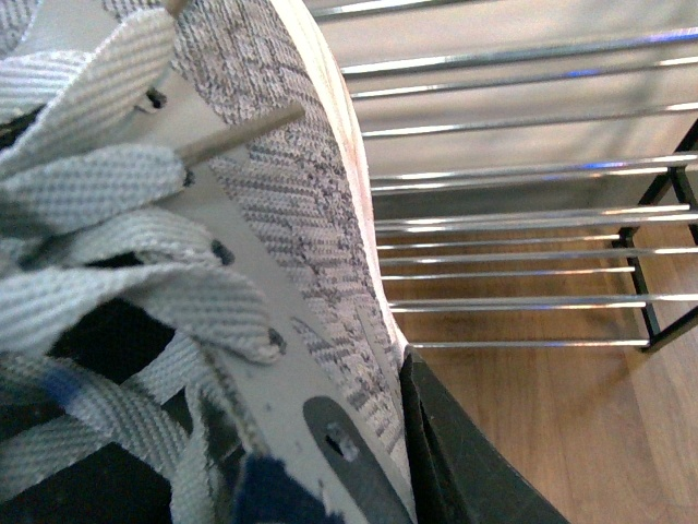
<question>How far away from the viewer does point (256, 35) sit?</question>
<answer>8.1cm</answer>
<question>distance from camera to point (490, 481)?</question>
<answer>6.2cm</answer>
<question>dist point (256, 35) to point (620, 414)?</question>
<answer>66.3cm</answer>
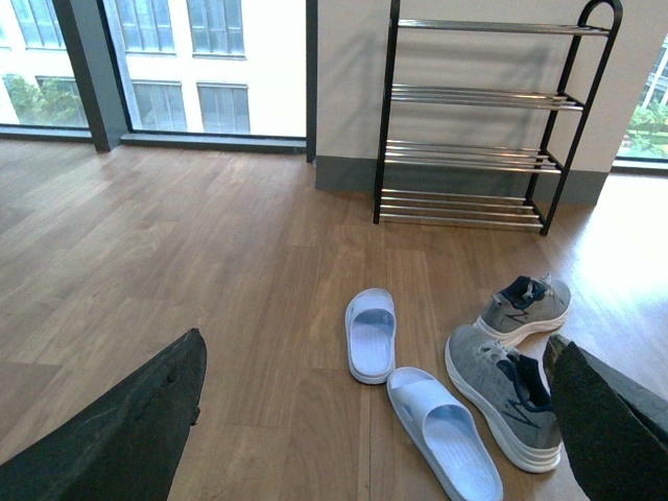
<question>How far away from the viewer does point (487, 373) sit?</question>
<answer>66.3cm</answer>
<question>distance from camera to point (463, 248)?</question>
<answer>108.9cm</answer>
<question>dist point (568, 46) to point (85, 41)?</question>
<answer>165.0cm</answer>
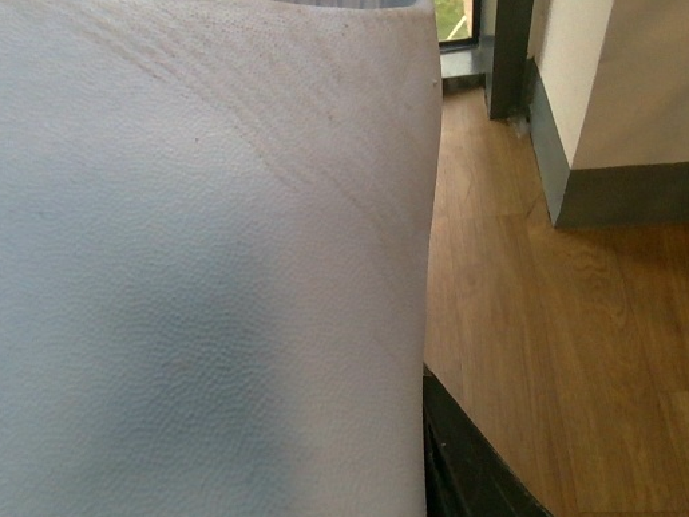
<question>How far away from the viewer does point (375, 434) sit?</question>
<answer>6.9cm</answer>
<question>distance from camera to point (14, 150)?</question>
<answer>6.5cm</answer>
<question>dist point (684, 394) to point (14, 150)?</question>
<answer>67.8cm</answer>
